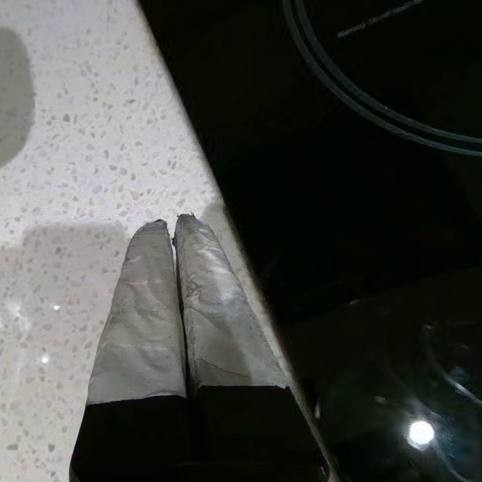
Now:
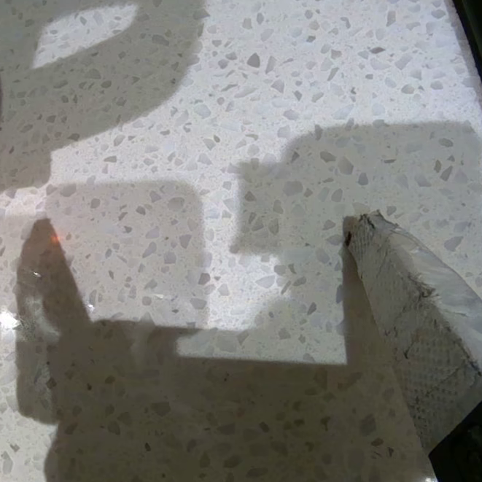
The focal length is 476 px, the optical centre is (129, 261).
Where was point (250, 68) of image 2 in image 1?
[65, 122]
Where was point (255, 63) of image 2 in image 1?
[67, 119]
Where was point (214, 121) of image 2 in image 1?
[49, 158]
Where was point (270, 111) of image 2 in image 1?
[79, 147]
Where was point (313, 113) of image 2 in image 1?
[103, 144]
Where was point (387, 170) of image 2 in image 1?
[145, 169]
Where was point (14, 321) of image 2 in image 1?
out of view
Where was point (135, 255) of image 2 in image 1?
[18, 246]
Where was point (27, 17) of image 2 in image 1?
out of view
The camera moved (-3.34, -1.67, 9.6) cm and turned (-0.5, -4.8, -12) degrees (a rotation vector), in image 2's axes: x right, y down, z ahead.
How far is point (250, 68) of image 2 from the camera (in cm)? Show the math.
Same point in image 1: (65, 122)
Lens distortion: small
Corrected for the turn = (65, 122) rotated by (0.5, 4.8, 12) degrees = (135, 112)
Shift in x = 135 - 250 = -115 px
Pixels from centre = 135 - 129 = 6 px
Depth = (focal length × move right - pixels from centre × move ahead) / shift = (476 × (-3.34) - 6 × 9.6) / (-115) = (-1589.84 - 57.6) / (-115) = -1647.44 / (-115) = 14.3 cm
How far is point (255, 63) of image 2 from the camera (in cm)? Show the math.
Same point in image 1: (67, 119)
Lens distortion: small
Corrected for the turn = (67, 119) rotated by (0.5, 4.8, 12) degrees = (138, 110)
Shift in x = 138 - 255 = -117 px
Pixels from centre = 138 - 129 = 9 px
Depth = (focal length × move right - pixels from centre × move ahead) / shift = (476 × (-3.34) - 9 × 9.6) / (-117) = (-1589.84 - 86.4) / (-117) = -1676.24 / (-117) = 14.3 cm
